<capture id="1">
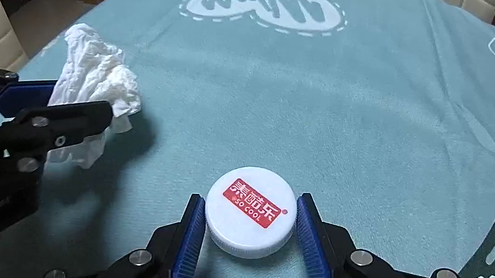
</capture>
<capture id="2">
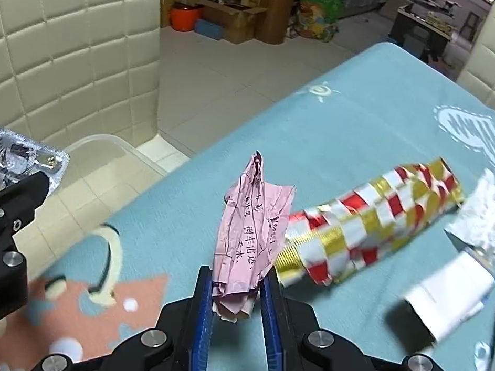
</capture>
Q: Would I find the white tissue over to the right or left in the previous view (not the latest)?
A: left
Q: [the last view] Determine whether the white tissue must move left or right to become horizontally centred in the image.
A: left
